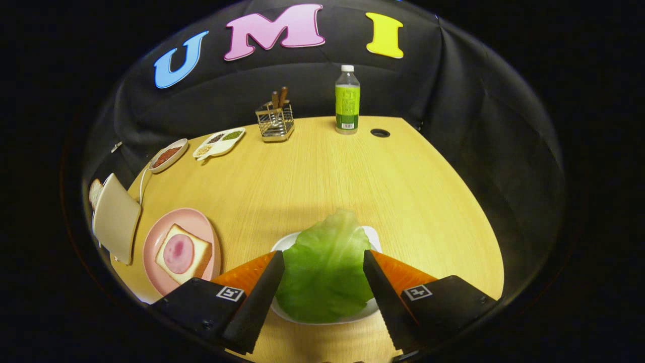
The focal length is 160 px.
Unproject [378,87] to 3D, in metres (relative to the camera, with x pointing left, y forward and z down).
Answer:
(-0.210, 0.537, -0.472)

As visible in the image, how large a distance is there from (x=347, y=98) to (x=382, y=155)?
0.596 feet

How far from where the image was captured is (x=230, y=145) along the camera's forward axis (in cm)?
39.9

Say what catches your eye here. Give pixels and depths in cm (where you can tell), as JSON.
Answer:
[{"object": "beige toaster", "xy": [116, 217]}, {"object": "green-labelled bottle", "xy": [347, 101], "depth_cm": 34.9}, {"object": "wooden table", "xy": [327, 171], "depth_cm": 31.9}, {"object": "big green lettuce leaf", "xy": [325, 267], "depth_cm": 14.7}, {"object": "pink plate", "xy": [194, 220], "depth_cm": 21.4}, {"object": "wire utensil holder", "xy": [275, 121]}]

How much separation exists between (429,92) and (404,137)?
48.0cm

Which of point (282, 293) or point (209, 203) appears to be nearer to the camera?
point (282, 293)

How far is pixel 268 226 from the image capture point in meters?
0.228

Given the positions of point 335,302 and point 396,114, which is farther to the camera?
point 396,114

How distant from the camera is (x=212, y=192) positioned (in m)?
0.286

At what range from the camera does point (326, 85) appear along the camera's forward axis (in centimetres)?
50.2

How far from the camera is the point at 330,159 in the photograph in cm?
35.1

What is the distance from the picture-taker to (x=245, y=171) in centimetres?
33.4

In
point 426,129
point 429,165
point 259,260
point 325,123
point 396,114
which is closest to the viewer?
point 259,260

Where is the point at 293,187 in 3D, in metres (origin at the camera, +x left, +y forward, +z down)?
(0.061, 0.289, -0.002)

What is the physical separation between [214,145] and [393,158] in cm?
50.6

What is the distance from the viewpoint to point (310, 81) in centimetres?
48.1

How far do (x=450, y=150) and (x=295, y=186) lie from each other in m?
0.766

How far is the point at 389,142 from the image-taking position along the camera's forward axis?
400mm
